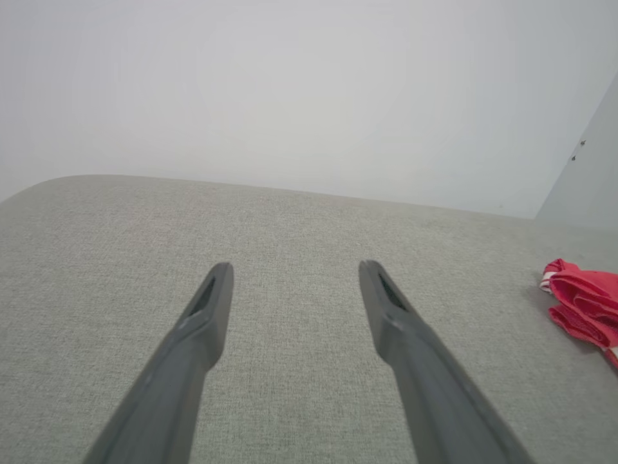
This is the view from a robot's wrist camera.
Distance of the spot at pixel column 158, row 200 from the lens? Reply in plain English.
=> The camera sees the spot at pixel column 158, row 200 at a depth of 16.5 inches.
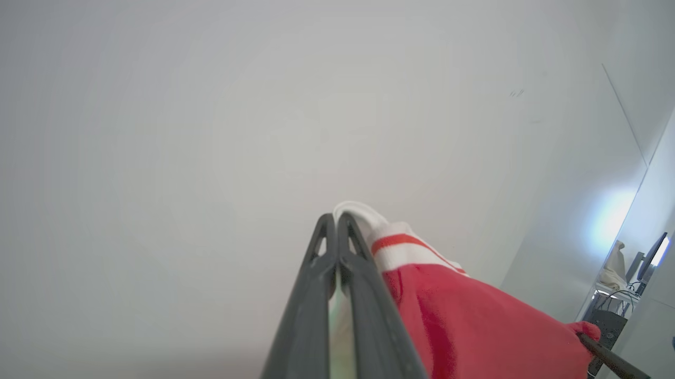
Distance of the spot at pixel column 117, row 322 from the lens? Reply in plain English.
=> The camera sees the spot at pixel column 117, row 322 at a depth of 9.6 inches.
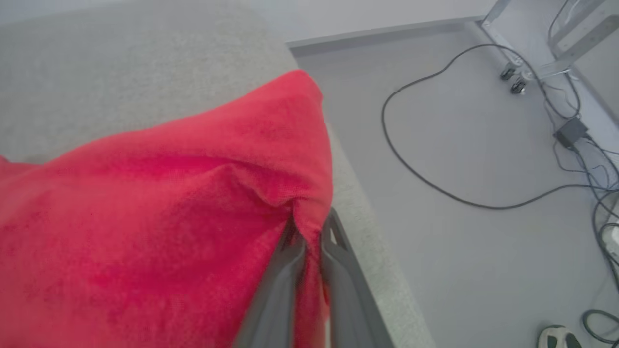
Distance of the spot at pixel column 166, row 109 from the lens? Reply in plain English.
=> The camera sees the spot at pixel column 166, row 109 at a depth of 8.1 inches.
